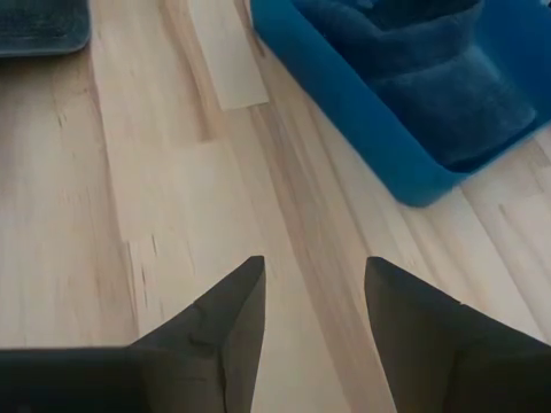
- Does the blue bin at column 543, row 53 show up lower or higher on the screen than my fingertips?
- Higher.
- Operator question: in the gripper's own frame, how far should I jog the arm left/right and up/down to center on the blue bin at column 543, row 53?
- Right 20.7cm, then up 6.9cm.
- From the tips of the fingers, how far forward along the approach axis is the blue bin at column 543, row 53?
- About 24.2cm.
